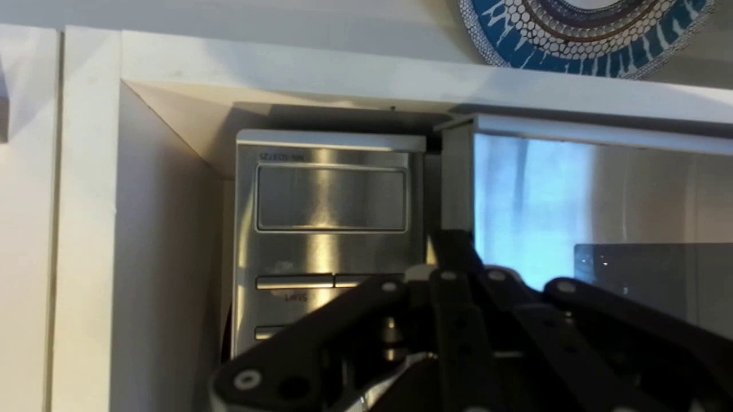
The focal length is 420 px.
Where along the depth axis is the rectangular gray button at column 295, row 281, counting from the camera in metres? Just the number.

0.182

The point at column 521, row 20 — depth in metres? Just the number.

0.597

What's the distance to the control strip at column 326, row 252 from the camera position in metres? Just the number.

0.185

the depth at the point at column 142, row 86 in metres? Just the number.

0.168

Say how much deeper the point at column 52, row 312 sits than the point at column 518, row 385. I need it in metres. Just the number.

0.068

